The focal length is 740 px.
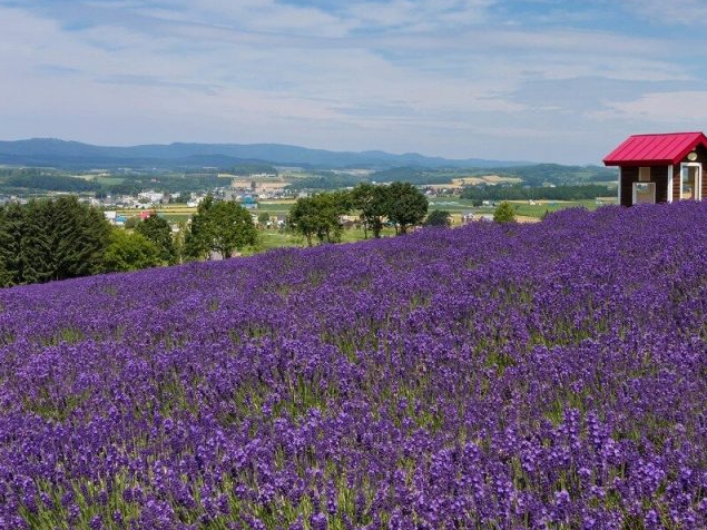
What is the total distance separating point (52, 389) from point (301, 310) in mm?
1782

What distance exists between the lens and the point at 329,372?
3917mm

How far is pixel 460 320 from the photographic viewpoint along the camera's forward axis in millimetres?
4571

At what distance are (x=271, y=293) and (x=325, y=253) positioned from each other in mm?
2325

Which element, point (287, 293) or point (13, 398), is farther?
point (287, 293)

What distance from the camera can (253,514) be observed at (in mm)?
2639

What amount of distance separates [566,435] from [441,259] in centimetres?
445

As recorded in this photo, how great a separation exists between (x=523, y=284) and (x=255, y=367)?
213 cm

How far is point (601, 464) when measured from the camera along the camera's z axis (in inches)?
98.9

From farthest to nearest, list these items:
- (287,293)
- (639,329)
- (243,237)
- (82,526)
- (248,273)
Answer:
(243,237) → (248,273) → (287,293) → (639,329) → (82,526)

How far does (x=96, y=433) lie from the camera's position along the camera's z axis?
11.2ft

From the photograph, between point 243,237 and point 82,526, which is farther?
point 243,237

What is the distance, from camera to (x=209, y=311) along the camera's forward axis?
593cm

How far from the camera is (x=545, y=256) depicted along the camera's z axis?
653 cm

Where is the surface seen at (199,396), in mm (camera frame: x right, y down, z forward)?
(-780, 670, 3834)

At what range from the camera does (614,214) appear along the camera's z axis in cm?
1027

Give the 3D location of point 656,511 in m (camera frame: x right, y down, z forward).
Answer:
(0.89, 0.72, 2.17)

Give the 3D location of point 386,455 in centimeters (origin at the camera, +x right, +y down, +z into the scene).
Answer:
(13, 71, 279)

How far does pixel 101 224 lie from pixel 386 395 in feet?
198

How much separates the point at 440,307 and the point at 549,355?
125 cm

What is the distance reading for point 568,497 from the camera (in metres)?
2.26

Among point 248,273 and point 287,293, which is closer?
point 287,293

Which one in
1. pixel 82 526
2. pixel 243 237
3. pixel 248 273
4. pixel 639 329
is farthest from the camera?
pixel 243 237
